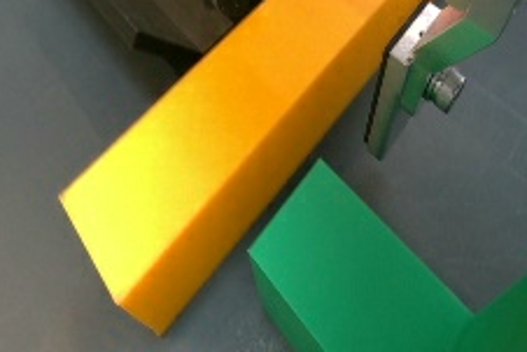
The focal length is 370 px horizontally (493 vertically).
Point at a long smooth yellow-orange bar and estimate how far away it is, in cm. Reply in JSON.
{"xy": [159, 213], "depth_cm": 11.4}
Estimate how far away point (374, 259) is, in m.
0.096
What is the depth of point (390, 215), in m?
0.149
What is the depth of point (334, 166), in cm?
16.0
